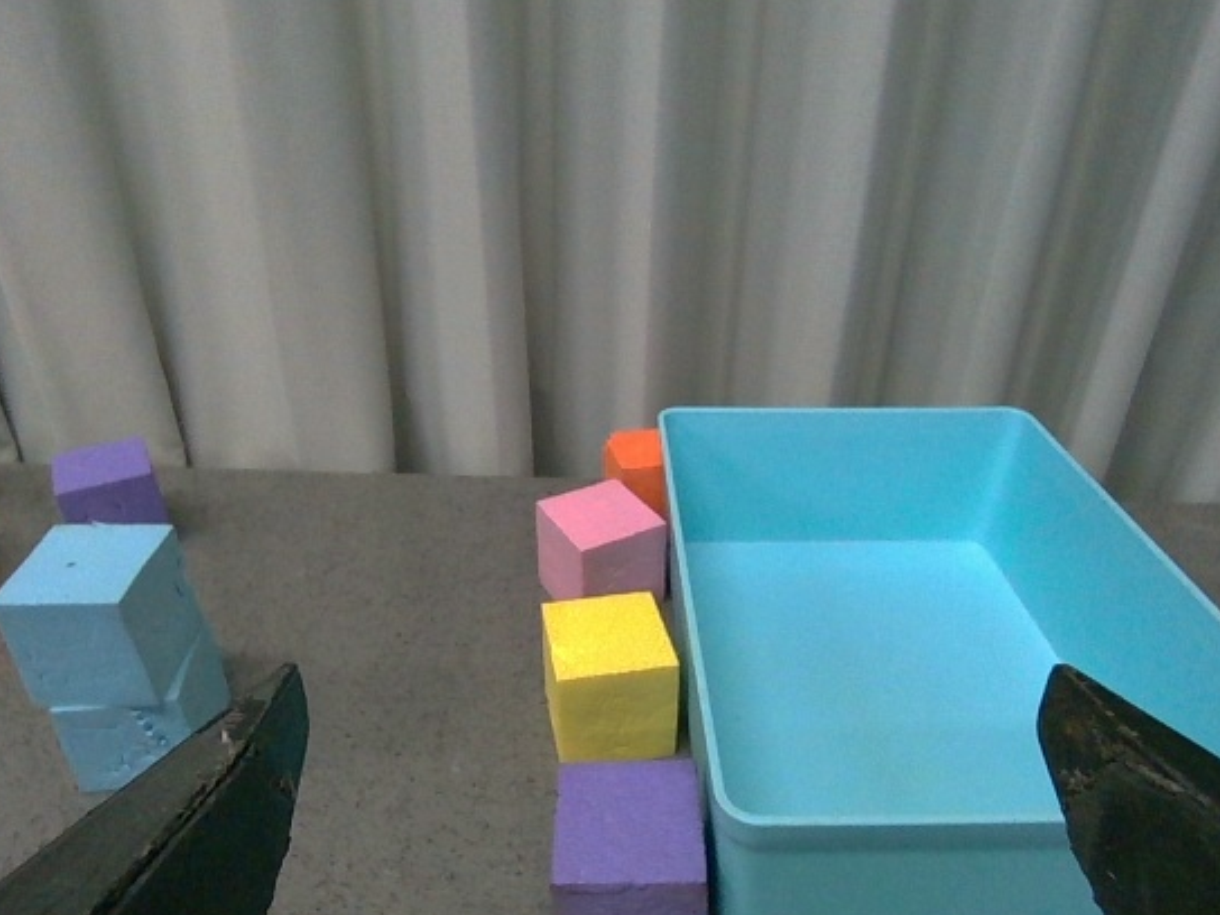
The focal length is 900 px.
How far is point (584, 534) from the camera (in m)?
0.525
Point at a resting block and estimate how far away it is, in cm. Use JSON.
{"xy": [597, 539], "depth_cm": 52.0}
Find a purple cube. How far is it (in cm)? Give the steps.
Position in the image: (629, 853)
Edge pixels: (551, 873), (706, 865)
Size in the image = sqrt((706 - 551)^2 + (873 - 865)^2) = 155 px
True size: about 5.8 cm
Depth = focal length * true size / size in the image = 900 * 5.8 / 155 = 33.7 cm
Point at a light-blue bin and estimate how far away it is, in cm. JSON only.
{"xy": [886, 577], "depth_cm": 59.0}
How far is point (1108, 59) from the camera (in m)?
0.576
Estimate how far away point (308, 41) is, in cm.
56.0
